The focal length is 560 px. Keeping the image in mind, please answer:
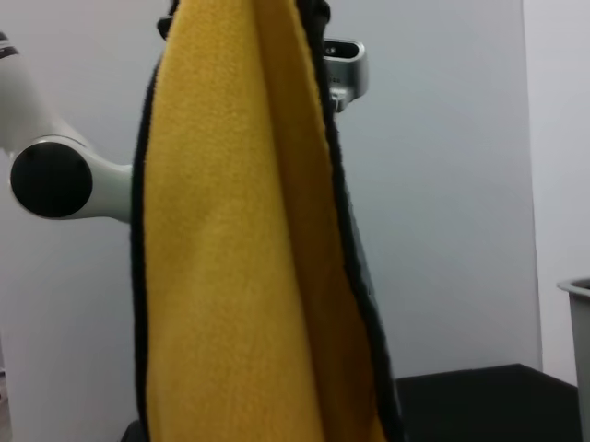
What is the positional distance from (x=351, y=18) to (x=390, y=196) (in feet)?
0.870

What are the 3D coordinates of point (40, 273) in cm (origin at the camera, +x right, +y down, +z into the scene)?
(-35.6, 6.9, 76.9)

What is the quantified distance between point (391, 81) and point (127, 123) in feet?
1.259

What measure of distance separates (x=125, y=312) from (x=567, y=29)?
0.731 metres

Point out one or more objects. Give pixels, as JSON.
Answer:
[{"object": "towel", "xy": [240, 259]}]

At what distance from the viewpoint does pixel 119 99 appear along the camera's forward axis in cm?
78.1

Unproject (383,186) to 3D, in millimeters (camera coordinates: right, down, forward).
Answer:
(123, -54, 829)

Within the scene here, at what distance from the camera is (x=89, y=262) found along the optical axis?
77.6 centimetres

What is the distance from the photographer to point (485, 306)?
85.0 centimetres

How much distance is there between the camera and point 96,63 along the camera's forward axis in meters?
0.777

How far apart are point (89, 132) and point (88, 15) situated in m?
0.160

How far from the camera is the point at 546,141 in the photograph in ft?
2.742

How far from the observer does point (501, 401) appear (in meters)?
0.687

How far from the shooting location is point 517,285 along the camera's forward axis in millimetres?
857

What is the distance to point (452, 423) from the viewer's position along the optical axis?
62.7cm
